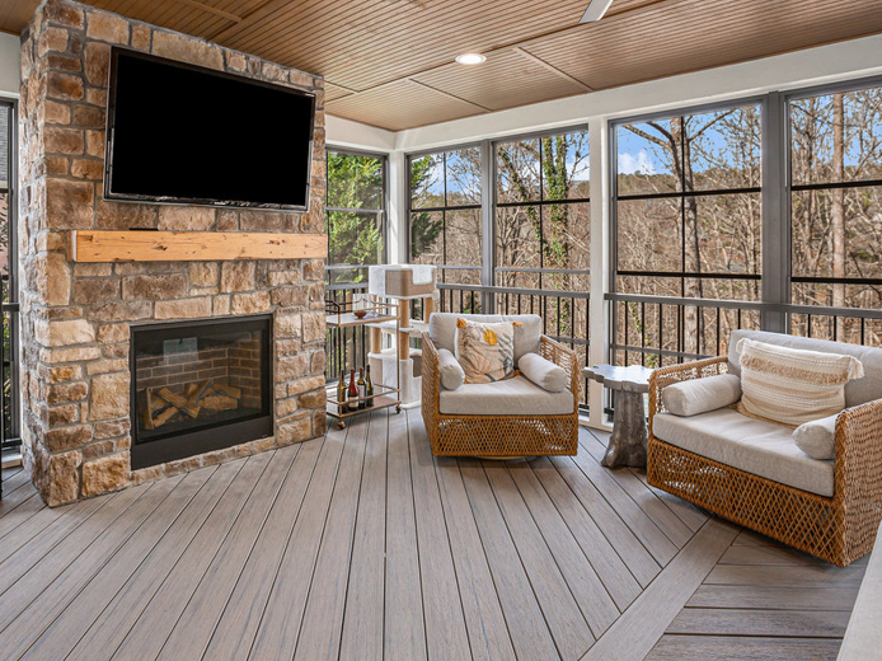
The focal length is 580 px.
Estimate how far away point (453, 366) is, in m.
3.486
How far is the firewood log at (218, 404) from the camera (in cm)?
355.1
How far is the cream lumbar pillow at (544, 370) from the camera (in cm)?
354.5
